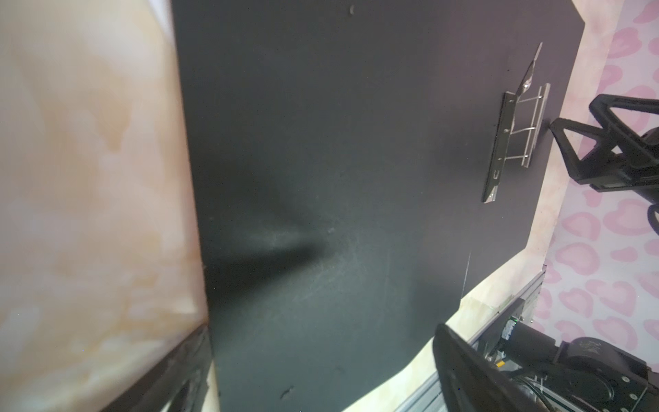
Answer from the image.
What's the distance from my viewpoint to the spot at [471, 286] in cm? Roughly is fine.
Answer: 26
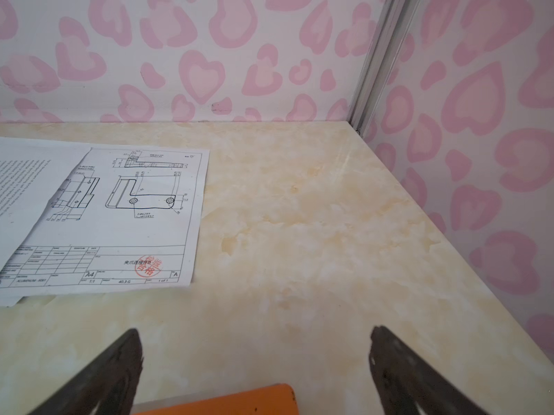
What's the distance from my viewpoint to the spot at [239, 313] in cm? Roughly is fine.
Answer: 18
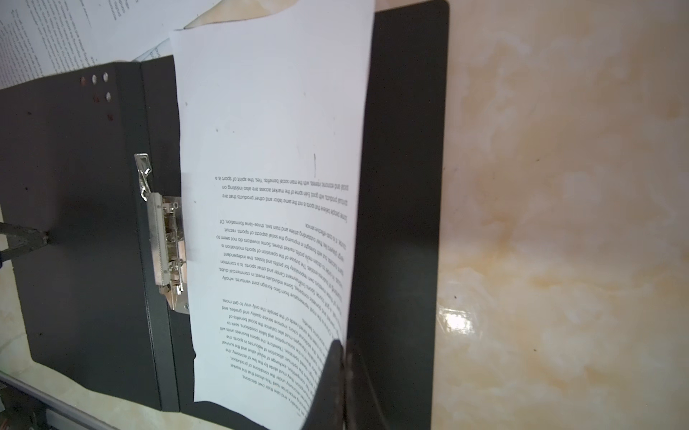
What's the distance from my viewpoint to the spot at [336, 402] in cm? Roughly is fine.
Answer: 6
